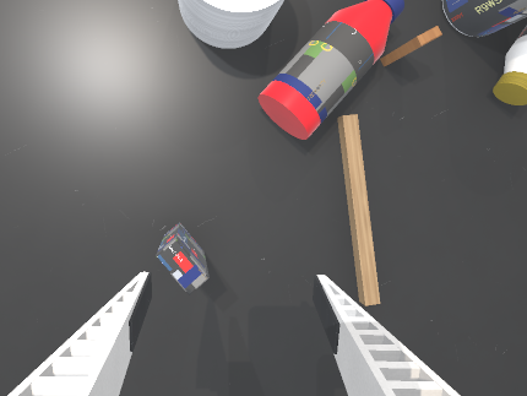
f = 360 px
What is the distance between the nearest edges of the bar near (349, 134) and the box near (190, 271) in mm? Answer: 131
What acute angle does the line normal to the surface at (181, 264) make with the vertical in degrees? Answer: 0
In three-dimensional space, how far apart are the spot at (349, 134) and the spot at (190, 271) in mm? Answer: 181
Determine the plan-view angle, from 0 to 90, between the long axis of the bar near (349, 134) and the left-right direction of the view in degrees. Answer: 84
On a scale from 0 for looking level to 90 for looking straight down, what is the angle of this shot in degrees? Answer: 78
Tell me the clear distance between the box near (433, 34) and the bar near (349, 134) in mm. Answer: 55
